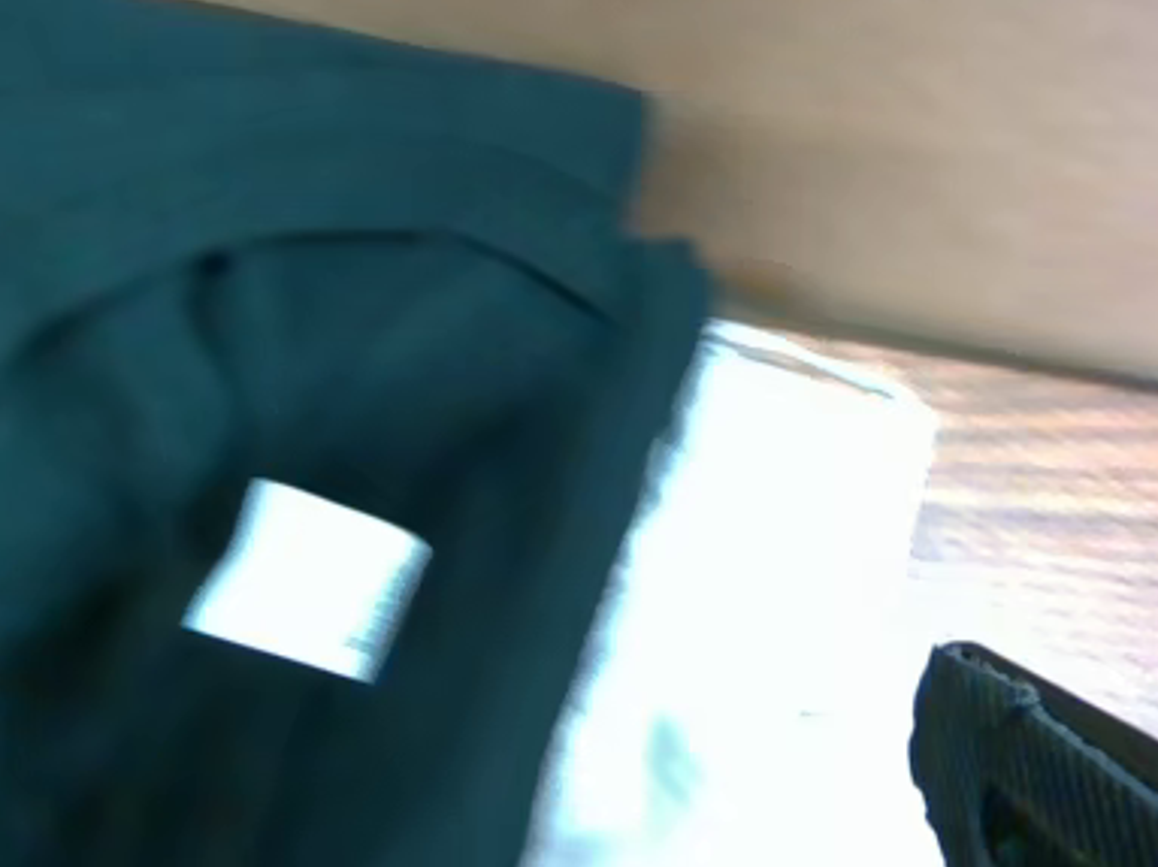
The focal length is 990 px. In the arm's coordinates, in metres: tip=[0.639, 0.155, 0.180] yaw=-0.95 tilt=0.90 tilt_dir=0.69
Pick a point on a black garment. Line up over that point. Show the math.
Black garment: at (210, 249)
Going straight down, the gripper lands at: (484, 731)
Error right in the picture ≈ -0.051 m
Error up in the picture ≈ 0.084 m
Picture right, in the arm's axes = (cos(yaw), sin(yaw)) = (cos(-0.95), sin(-0.95)) = (0.582, -0.813)
Picture up, in the arm's axes = (-sin(yaw), cos(yaw)) = (0.813, 0.582)
Move = error right × picture right + error up × picture up = -0.051 × (0.582, -0.813) + 0.084 × (0.813, 0.582) = (0.039, 0.090) m
Goal = tip + move = (0.639, 0.155) + (0.039, 0.090) = (0.678, 0.245) m
Length of the move = √(0.039² + 0.090²) = 0.098 m
Lined up to begin with (within 0.02 m)? 0.098 ≥ 0.02, so no
